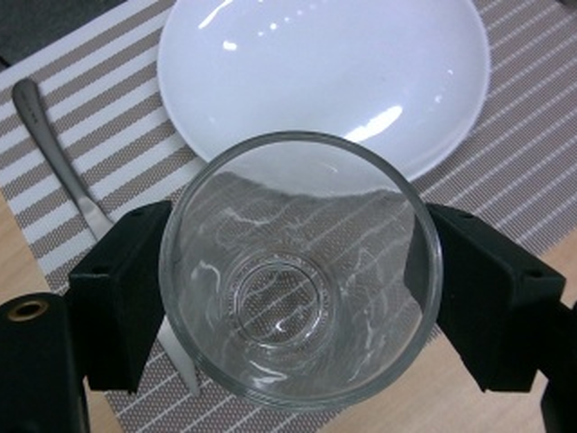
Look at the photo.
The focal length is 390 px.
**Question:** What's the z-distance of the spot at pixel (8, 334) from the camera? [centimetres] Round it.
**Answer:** 6 centimetres

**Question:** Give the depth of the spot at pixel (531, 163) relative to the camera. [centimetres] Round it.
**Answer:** 24 centimetres

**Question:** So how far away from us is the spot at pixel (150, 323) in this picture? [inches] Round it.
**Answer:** 3 inches

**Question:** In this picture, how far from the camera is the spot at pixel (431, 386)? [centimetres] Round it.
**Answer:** 20 centimetres

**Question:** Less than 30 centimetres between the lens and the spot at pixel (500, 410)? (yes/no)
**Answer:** yes

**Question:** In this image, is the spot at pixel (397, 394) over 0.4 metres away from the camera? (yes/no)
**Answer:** no

